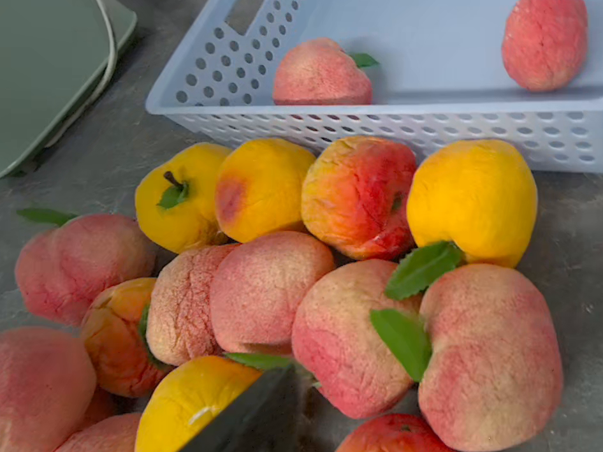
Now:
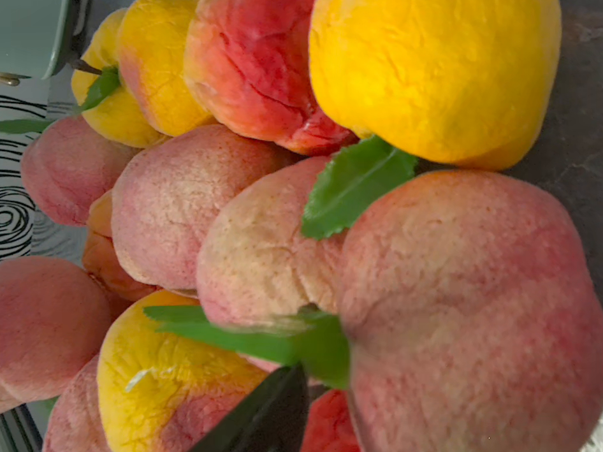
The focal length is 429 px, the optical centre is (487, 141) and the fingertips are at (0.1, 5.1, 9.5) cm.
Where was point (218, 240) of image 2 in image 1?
[328, 293]
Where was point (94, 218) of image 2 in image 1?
[119, 301]
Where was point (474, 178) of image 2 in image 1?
[499, 267]
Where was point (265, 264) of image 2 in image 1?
[366, 308]
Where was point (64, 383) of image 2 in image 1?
out of view
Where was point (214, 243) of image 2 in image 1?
[325, 296]
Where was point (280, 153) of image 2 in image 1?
[336, 257]
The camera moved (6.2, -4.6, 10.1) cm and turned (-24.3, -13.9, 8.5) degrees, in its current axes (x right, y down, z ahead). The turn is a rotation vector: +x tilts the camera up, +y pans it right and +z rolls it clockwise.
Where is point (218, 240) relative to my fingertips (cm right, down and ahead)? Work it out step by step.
In image 1: (328, 293)
Lens distortion: small
Corrected for the turn = (328, 293) rotated by (24.3, 13.9, -8.5) degrees = (454, 114)
Shift in x = 454 − 218 = 236 px
Pixels from centre = 454 − 487 = -33 px
Depth = (focal length × move right − pixels from centre × move ahead) ÷ shift = (429 × 6.2 − (-33) × 10.1) ÷ 236 = (2659.8 − (-333.3)) ÷ 236 = 2993.1 ÷ 236 = 12.7 cm
Right of the camera ≈ -8.0 cm
Down from the camera ≈ 2.7 cm
From the fingertips = (right, down, depth) − fingertips = (-8.0, 2.7, 12.7) − (0.1, 5.1, 9.5) = (-8.1, -2.4, 3.2) cm
Would closing now pinch that exact spot? no
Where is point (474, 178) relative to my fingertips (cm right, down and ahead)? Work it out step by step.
In image 1: (499, 267)
Lens distortion: small
Corrected for the turn = (499, 267) rotated by (24.3, 13.9, -8.5) degrees = (610, 71)
Shift in x = 610 − 474 = 136 px
Pixels from centre = 610 − 487 = 123 px
Depth = (focal length × move right − pixels from centre × move ahead) ÷ shift = (429 × 6.2 − 123 × 10.1) ÷ 136 = (2659.8 − 1242.3) ÷ 136 = 1417.5 ÷ 136 = 10.4 cm
Right of the camera = (x − centre x) × depth ÷ focal length = (474 − 487) × 10.4 ÷ 429 = -0.3 cm
Down from the camera = (y − centre y) × depth ÷ focal length = (178 − 141) × 10.4 ÷ 429 = 0.9 cm
From the fingertips = (right, down, depth) − fingertips = (-0.3, 0.9, 10.4) − (0.1, 5.1, 9.5) = (-0.4, -4.2, 0.9) cm
Would closing now pinch that exact spot? no
